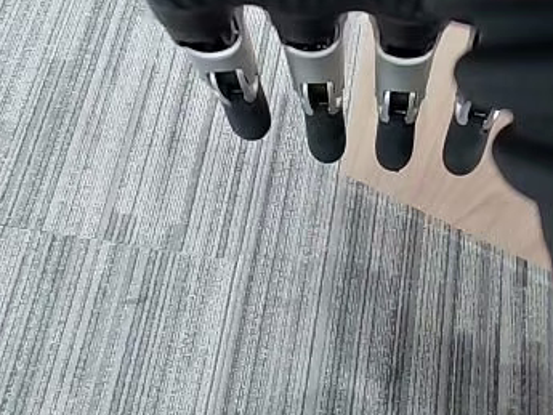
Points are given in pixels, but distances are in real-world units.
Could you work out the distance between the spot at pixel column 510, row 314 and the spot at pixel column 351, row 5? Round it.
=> 64 centimeters.
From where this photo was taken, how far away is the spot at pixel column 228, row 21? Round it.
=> 13 centimeters.
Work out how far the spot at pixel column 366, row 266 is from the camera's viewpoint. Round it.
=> 65 centimeters.
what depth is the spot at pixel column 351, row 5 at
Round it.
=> 8 centimeters.
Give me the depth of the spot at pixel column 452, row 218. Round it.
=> 62 centimeters.
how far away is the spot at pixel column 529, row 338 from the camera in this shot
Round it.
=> 61 centimeters.
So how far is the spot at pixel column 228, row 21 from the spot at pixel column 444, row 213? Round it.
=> 55 centimeters.
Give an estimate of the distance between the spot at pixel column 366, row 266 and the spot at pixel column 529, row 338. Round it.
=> 24 centimeters.
